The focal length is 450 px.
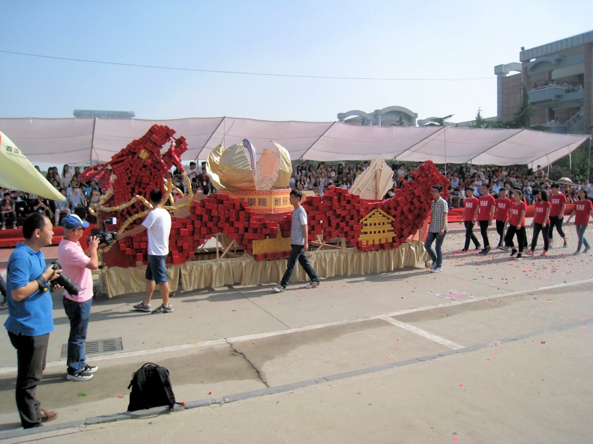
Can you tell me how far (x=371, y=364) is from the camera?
4.38 m

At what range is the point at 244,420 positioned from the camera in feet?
10.9

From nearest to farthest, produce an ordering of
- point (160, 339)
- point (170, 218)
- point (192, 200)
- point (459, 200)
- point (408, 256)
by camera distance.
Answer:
1. point (160, 339)
2. point (170, 218)
3. point (192, 200)
4. point (408, 256)
5. point (459, 200)

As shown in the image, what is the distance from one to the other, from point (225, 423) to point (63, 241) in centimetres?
218

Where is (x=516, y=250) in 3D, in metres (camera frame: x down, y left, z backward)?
(0.66, -5.12, -10.43)

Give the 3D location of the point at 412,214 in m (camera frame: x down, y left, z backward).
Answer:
(-0.14, -2.25, -8.68)

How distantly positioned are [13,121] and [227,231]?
31.3 feet

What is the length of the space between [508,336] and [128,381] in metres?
4.10

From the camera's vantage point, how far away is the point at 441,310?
615 centimetres

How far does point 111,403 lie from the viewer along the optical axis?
3.65 meters

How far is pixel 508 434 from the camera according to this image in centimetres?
312

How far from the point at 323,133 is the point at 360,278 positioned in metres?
9.51

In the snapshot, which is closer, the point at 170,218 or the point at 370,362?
the point at 370,362

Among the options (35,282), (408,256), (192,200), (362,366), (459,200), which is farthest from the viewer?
(459,200)

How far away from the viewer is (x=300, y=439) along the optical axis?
3.07m

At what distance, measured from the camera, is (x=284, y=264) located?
7820 millimetres

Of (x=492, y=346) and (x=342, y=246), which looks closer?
(x=492, y=346)

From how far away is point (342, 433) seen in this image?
3.15 metres

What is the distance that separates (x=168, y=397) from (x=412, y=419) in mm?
1847

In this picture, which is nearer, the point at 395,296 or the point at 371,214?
the point at 395,296

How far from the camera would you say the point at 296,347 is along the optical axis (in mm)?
4848

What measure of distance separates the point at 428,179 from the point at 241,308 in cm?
451

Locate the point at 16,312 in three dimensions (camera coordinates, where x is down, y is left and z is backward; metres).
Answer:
(0.63, 1.95, -3.12)
